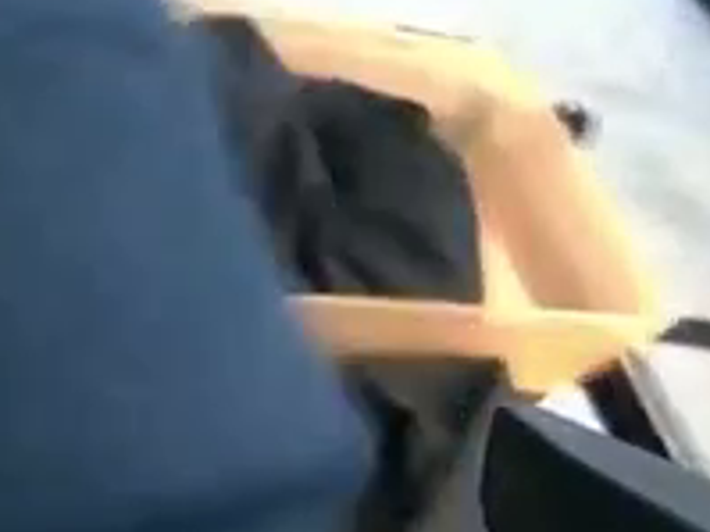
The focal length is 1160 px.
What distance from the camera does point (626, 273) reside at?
0.59 meters

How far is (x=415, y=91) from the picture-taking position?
2.130 ft

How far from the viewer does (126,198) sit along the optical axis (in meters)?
0.10

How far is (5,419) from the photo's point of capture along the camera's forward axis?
9.1cm

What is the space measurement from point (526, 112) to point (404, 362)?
210mm

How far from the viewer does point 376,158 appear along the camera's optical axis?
0.54 m

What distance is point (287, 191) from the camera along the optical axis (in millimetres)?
484

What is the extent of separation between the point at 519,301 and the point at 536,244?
35mm

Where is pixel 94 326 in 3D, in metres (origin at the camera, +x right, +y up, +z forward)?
(-0.022, -0.005, 0.096)

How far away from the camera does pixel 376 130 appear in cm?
53.7

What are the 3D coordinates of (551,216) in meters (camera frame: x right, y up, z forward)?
(0.094, 0.025, 0.636)

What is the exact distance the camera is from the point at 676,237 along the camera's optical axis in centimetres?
260.2

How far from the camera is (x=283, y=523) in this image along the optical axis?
0.10 m

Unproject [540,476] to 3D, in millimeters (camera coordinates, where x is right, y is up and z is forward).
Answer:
(15, -18, 107)
